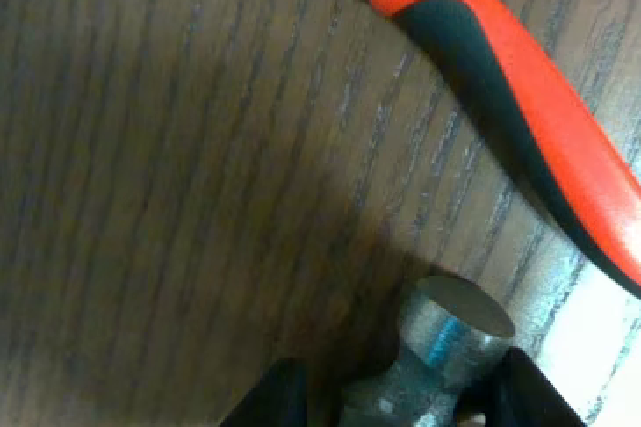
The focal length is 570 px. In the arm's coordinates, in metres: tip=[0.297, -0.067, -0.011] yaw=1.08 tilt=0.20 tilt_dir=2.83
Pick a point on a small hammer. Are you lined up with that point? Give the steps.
Small hammer: at (441, 338)
Going straight down, the gripper lands at: (365, 405)
Offset right in the image: about 0.011 m
Offset up in the image: about 0.018 m
Image right, in the arm's axes = (cos(yaw), sin(yaw)) = (cos(1.08), sin(1.08)) = (0.471, 0.882)
Image up, in the arm's axes = (-sin(yaw), cos(yaw)) = (-0.882, 0.471)
Move = offset right * image right + offset up * image up = 0.011 * (0.471, 0.882) + 0.018 * (-0.882, 0.471) = (-0.011, 0.018) m
Target = tip + move = (0.297, -0.067) + (-0.011, 0.018) = (0.286, -0.049) m
Length of the move = sqrt((-0.011)^2 + 0.018^2) = 0.021 m
Lined up (within 0.02 m)? 0.021 >= 0.02, so no
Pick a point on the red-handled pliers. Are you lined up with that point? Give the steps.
Red-handled pliers: at (566, 130)
Going straight down, the gripper lands at: (365, 405)
Offset right in the image: about 0.026 m
Offset up in the image: about 0.047 m
Image right, in the arm's axes = (cos(yaw), sin(yaw)) = (cos(1.08), sin(1.08)) = (0.471, 0.882)
Image up, in the arm's axes = (-sin(yaw), cos(yaw)) = (-0.882, 0.471)
Move = offset right * image right + offset up * image up = 0.026 * (0.471, 0.882) + 0.047 * (-0.882, 0.471) = (-0.029, 0.045) m
Target = tip + move = (0.297, -0.067) + (-0.029, 0.045) = (0.268, -0.022) m
Length of the move = sqrt((-0.029)^2 + 0.045^2) = 0.054 m
Lined up (within 0.02 m)? 0.054 >= 0.02, so no
